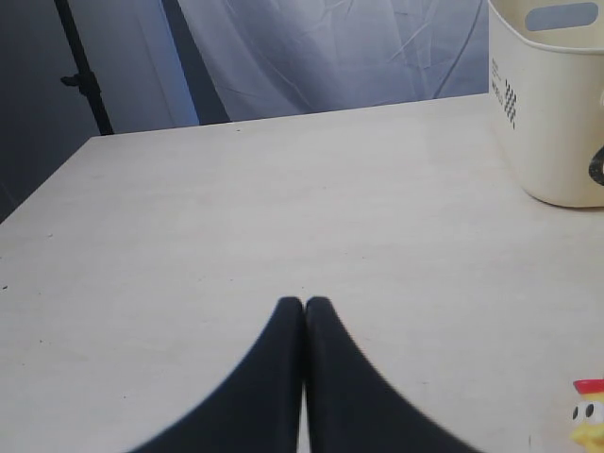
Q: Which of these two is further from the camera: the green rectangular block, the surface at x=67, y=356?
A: not in the image
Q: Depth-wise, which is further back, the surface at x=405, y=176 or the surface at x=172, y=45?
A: surface at x=172, y=45
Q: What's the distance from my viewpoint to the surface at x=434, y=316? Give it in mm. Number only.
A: 338
